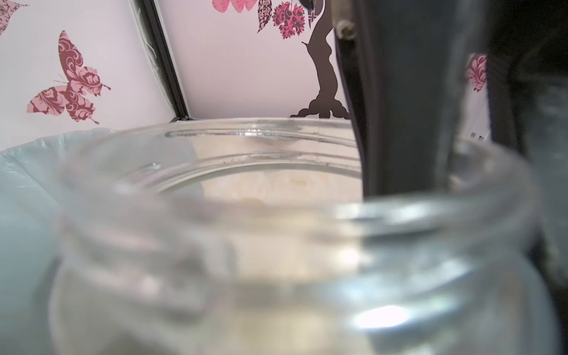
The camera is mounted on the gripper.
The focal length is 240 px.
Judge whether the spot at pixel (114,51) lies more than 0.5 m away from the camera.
yes
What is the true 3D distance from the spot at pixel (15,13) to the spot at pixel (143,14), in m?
0.306
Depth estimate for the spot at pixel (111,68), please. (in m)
0.613
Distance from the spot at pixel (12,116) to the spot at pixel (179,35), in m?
0.442
